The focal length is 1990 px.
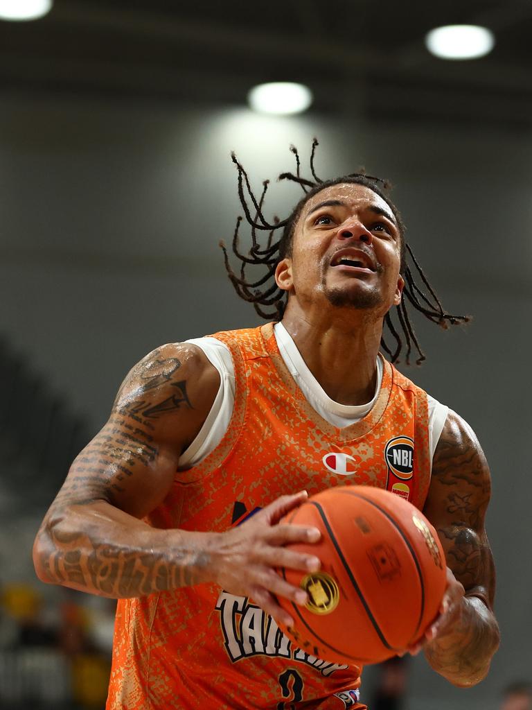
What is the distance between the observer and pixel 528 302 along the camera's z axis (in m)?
20.0

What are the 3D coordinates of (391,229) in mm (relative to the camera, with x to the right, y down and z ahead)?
(429, -431, 6832)

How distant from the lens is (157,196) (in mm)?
19469

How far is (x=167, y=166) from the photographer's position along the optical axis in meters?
19.5

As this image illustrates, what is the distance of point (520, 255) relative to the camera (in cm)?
1997

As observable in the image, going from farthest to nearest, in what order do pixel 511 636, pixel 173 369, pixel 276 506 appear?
pixel 511 636
pixel 173 369
pixel 276 506

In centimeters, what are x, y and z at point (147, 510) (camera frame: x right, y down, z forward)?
(-32, 43, 546)

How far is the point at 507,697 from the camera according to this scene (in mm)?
14742

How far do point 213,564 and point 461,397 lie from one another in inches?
597

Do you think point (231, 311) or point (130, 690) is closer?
point (130, 690)

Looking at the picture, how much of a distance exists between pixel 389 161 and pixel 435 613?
15.5 metres

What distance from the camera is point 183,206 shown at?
1936 cm

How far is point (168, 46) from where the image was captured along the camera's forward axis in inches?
776

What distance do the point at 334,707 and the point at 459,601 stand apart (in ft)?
3.52

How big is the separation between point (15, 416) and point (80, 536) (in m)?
12.0

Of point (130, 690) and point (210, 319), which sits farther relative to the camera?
point (210, 319)

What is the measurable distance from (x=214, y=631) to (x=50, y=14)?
46.7ft

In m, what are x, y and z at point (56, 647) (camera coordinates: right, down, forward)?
(-1.55, 2.17, 14.77)

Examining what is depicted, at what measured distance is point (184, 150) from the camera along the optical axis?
19.6 meters

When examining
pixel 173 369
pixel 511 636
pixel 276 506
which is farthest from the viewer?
pixel 511 636

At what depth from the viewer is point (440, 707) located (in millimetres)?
17812

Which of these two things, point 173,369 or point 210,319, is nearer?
point 173,369

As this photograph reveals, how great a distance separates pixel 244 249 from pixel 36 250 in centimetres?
241
